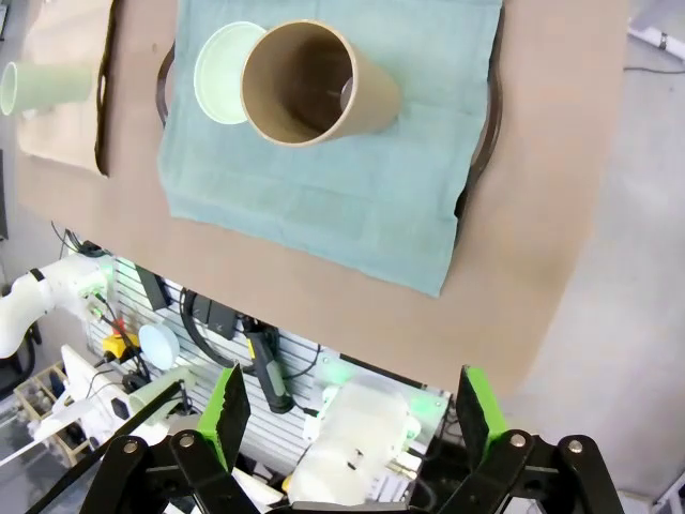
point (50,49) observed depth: 523 millimeters
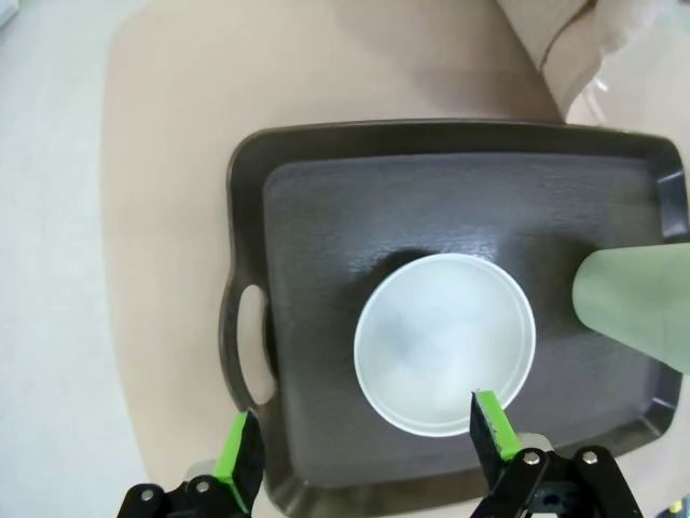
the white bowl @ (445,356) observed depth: 277 millimeters
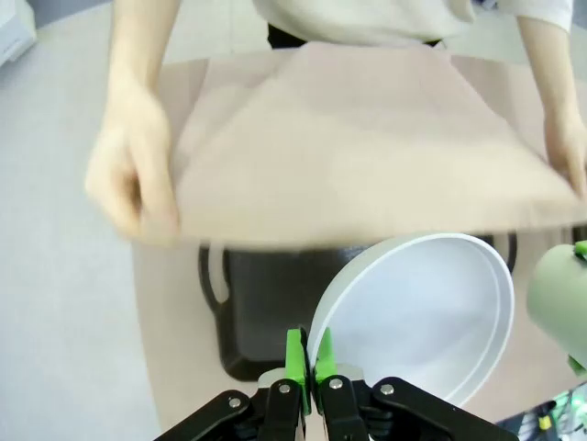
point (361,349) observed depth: 160 millimeters
